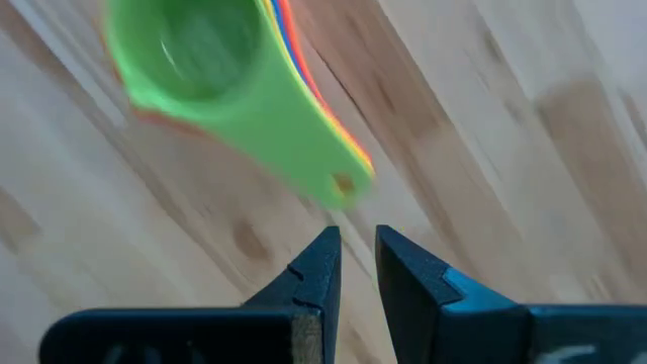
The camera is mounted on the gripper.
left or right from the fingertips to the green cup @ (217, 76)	left
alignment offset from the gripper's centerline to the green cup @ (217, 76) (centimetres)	6 to the left, then 5 up
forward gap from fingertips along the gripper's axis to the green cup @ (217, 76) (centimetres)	6
